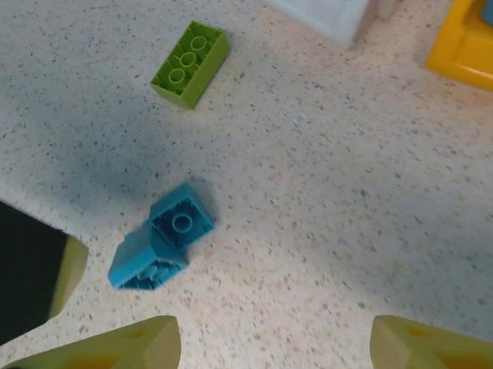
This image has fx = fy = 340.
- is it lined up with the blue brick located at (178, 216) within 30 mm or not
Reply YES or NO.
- NO
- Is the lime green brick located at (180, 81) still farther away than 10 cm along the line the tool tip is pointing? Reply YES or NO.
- YES
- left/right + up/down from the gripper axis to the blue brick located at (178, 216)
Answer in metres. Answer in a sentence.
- The alignment correction needed for the blue brick located at (178, 216) in the gripper's own frame is 0.063 m to the left and 0.034 m down.
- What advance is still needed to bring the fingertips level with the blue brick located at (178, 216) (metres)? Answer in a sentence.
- Ignoring sideways offset, the blue brick located at (178, 216) is ahead of the fingertips along the tool axis by 0.132 m.
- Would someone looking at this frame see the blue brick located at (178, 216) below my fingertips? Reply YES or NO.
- NO.
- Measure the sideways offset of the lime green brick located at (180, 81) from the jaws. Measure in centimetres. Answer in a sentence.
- I need to move sideways to line up with the lime green brick located at (180, 81), and the move is 7.0 cm to the left.
